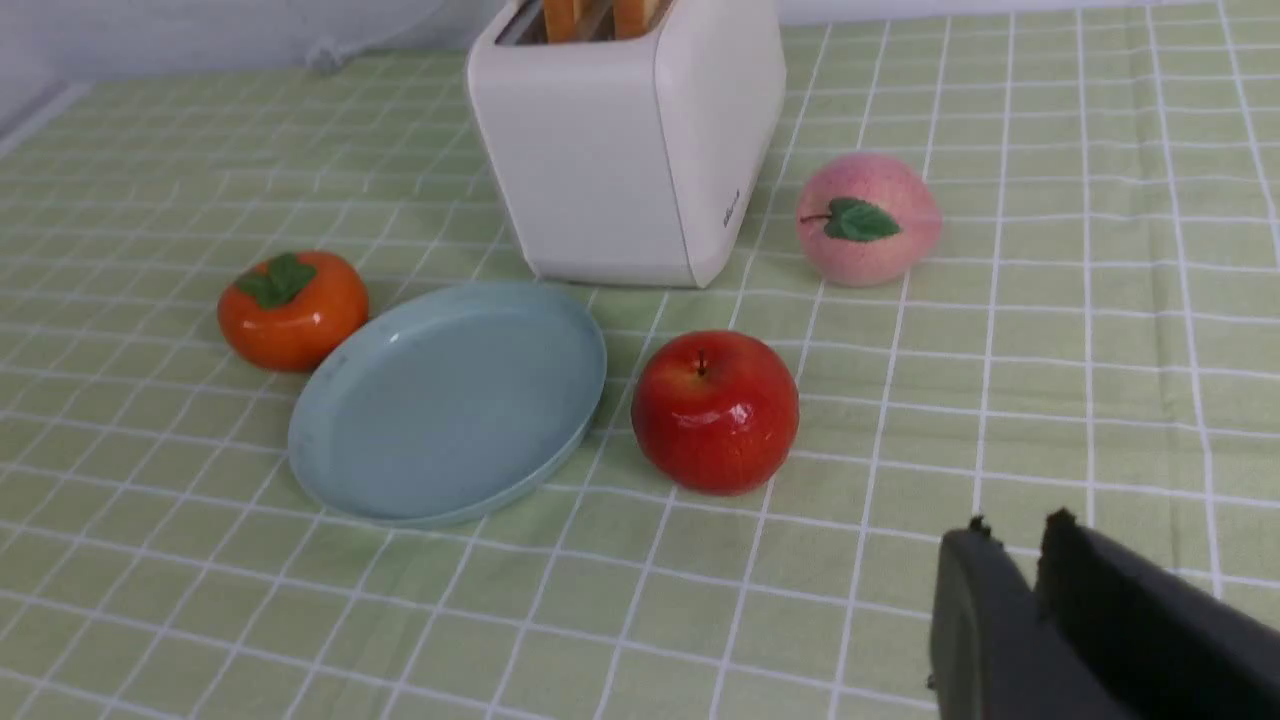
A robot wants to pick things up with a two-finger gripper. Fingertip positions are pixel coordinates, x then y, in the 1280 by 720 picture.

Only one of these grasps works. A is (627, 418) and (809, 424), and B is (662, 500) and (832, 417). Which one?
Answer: A

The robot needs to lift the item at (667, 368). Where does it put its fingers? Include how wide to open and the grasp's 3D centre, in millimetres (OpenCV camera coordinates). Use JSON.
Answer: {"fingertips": [[625, 438], [808, 393]], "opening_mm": 90, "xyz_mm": [27, 19, 433]}

